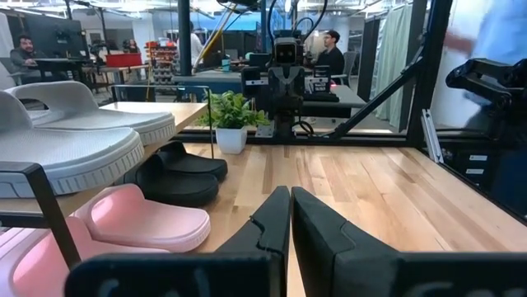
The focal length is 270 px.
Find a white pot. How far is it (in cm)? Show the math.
Position in the image: (231, 137)
Endpoints: (217, 141), (245, 140)
Apparent span = sqrt((245 - 217)^2 + (141 - 140)^2) = 28 px
Real span ≈ 7.5 cm
Depth = focal length * real span / apparent span = 270 * 7.5 / 28 = 72.3 cm
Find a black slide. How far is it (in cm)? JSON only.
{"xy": [182, 162], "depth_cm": 56.8}
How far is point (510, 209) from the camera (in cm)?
46.1
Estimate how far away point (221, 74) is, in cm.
120.3
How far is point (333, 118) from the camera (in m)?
1.039
